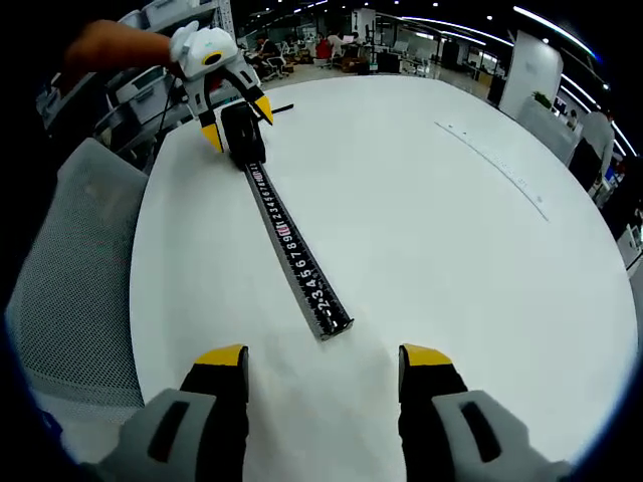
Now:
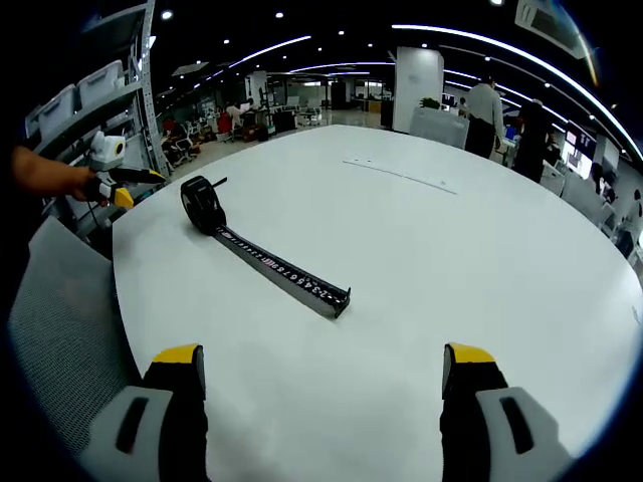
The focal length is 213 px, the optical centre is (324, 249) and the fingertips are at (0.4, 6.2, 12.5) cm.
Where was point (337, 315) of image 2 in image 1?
[328, 339]
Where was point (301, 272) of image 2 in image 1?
[312, 261]
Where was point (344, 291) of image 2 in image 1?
[347, 316]
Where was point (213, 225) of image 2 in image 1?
[247, 160]
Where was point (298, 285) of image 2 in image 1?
[299, 280]
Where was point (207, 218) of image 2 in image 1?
[241, 151]
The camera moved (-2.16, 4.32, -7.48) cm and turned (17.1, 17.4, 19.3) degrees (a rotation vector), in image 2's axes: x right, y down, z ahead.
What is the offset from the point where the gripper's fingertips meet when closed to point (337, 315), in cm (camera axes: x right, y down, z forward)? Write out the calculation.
Match in image 1: (328, 339)
Lens distortion: small
With the camera's turn undone = (328, 339) rotated by (-17.1, -17.4, -19.3) degrees = (306, 434)
Shift in y = 434 - 315 = 119 px
Pixels from centre = 434 - 249 = 185 px
Depth = (focal length * move down - pixels from centre * move ahead) / shift = (213 * 4.32 - 185 * (-7.48)) / 119 = (920.16 - (-1383.8)) / 119 = 2303.96 / 119 = 19.4 cm
Right of the camera: about 1.3 cm
Down from the camera: about 6.3 cm
Offset = (right, down, depth) - fingertips = (1.3, 6.3, 19.4) - (0.4, 6.2, 12.5) = (0.9, 0.1, 6.9) cm
Would the fingertips close on that exact spot? no
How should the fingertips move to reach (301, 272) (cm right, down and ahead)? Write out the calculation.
Match in image 1: (312, 261)
Lens distortion: small
With the camera's turn undone = (312, 261) rotated by (-17.1, -17.4, -19.3) degrees = (259, 346)
Shift in y = 346 - 272 = 74 px
Pixels from centre = 346 - 249 = 97 px
Depth = (focal length * move down - pixels from centre * move ahead) / shift = (213 * 4.32 - 97 * (-7.48)) / 74 = (920.16 - (-725.56)) / 74 = 1645.72 / 74 = 22.2 cm
Right of the camera = (x - centre x) * depth / focal length = (301 - 324) * 22.2 / 213 = -2.4 cm
Down from the camera = (y - centre y) * depth / focal length = (272 - 249) * 22.2 / 213 = 2.4 cm
Offset = (right, down, depth) - fingertips = (-2.4, 2.4, 22.2) - (0.4, 6.2, 12.5) = (-2.8, -3.8, 9.7) cm
Would the fingertips close on that exact spot? no
